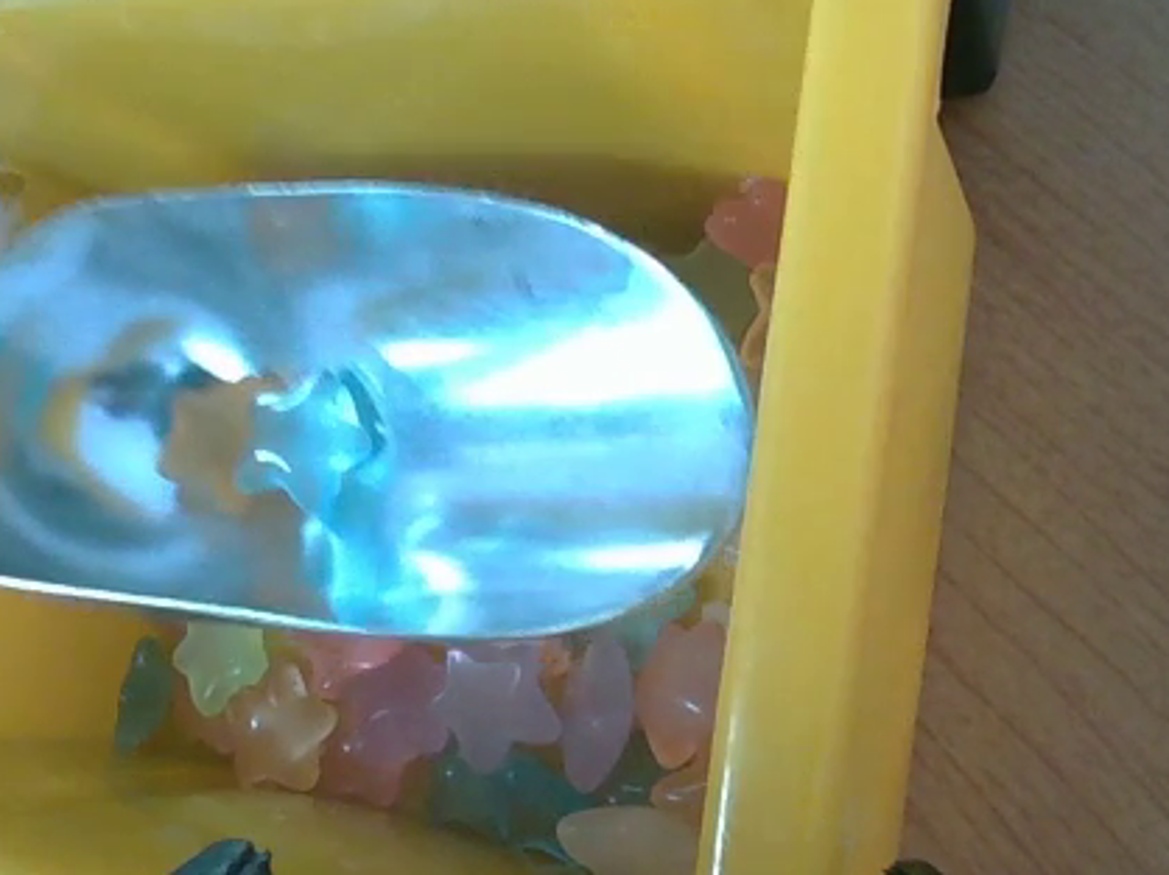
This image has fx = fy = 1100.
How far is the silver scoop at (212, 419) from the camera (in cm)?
14.4
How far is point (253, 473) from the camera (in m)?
0.151
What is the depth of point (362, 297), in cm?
14.3
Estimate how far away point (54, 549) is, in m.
0.147
